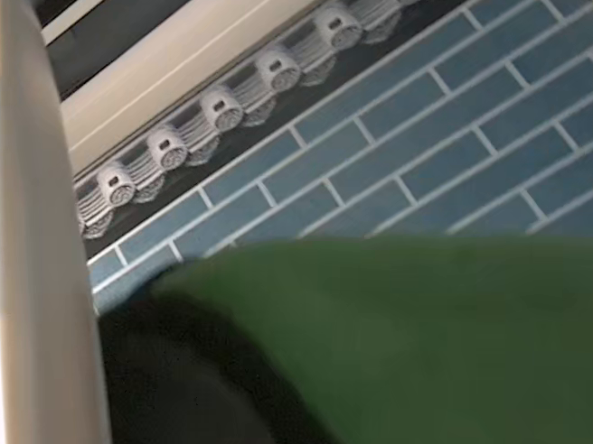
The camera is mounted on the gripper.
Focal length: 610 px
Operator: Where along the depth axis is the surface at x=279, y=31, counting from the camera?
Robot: 794 millimetres.
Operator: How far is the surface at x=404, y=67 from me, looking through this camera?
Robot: 789 millimetres.
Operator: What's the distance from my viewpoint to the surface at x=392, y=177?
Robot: 759 millimetres.
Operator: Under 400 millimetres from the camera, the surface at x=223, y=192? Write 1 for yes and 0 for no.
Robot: 0
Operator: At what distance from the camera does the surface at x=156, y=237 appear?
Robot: 735 millimetres.
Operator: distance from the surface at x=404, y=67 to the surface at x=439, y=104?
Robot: 55 millimetres.
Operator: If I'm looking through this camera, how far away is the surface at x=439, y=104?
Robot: 779 millimetres.
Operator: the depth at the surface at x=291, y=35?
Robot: 793 millimetres.
